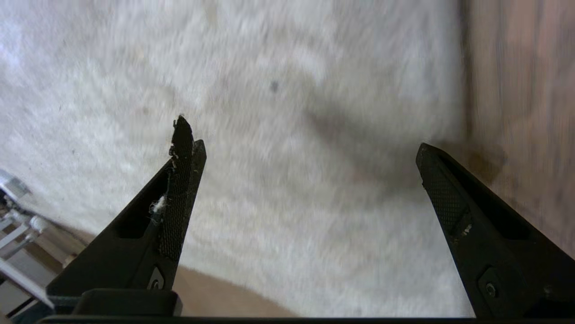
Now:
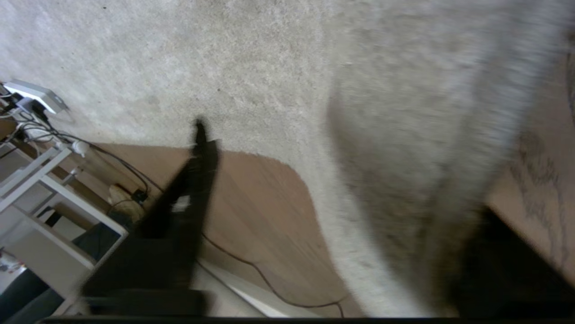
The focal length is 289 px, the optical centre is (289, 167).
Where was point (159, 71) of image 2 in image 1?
[118, 196]
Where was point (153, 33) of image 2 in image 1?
[113, 174]
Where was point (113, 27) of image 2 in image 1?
[78, 160]
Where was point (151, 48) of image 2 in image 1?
[110, 182]
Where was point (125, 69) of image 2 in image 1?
[87, 186]
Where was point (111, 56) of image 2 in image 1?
[75, 175]
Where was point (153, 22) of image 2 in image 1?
[113, 168]
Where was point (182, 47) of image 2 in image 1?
[137, 188]
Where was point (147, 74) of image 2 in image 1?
[107, 195]
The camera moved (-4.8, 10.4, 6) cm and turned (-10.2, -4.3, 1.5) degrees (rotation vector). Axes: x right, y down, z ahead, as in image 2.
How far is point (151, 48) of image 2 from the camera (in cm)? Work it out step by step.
In image 1: (110, 182)
Lens distortion: small
With the camera's turn undone = (110, 182) rotated by (10.2, 4.3, -1.5) degrees = (138, 135)
Shift in y = 135 - 48 = 87 px
Pixels from centre = 135 - 167 = -32 px
Depth = (focal length × move down - pixels from centre × move ahead) / shift = (289 × 10.4 - (-32) × 6) / 87 = (3005.6 - (-192)) / 87 = 3197.6 / 87 = 36.8 cm
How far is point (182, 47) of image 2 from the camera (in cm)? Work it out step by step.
In image 1: (137, 188)
Lens distortion: small
With the camera's turn undone = (137, 188) rotated by (10.2, 4.3, -1.5) degrees = (163, 140)
Shift in y = 140 - 47 = 93 px
Pixels from centre = 140 - 167 = -27 px
Depth = (focal length × move down - pixels from centre × move ahead) / shift = (289 × 10.4 - (-27) × 6) / 93 = (3005.6 - (-162)) / 93 = 3167.6 / 93 = 34.1 cm
